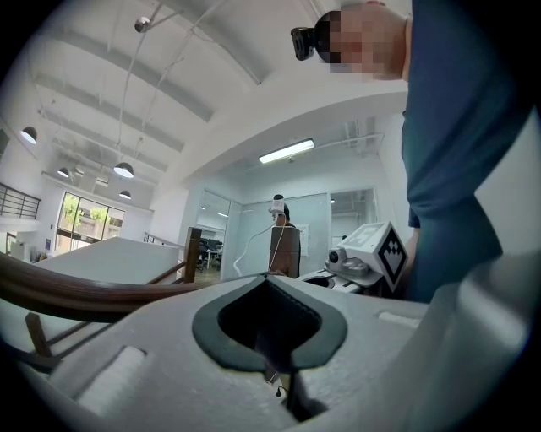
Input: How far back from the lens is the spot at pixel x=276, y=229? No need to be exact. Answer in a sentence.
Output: I'd estimate 0.8 m.
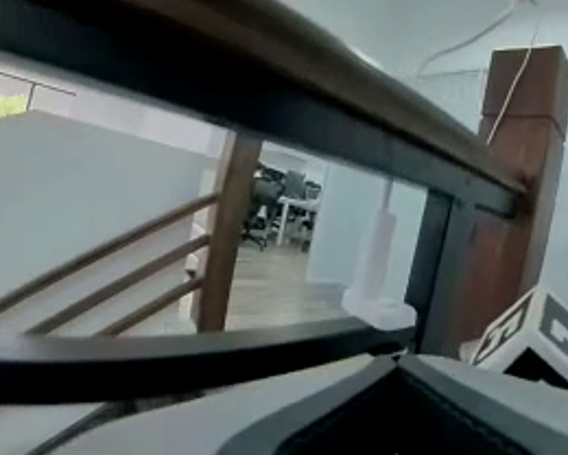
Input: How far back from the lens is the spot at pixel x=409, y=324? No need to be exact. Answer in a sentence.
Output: I'd estimate 0.3 m.
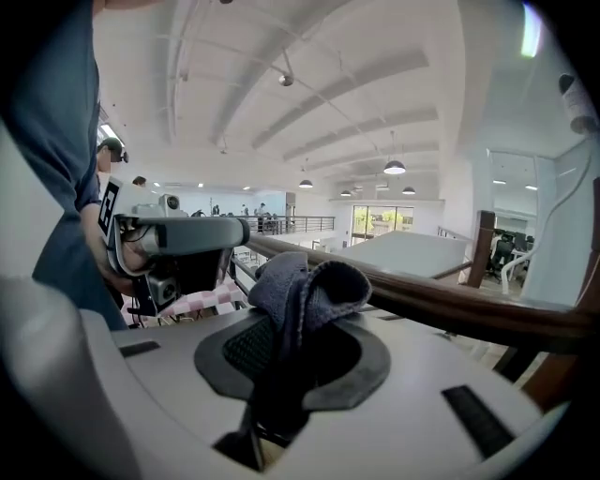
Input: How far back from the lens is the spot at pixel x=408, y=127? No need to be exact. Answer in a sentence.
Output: I'd estimate 2.5 m.
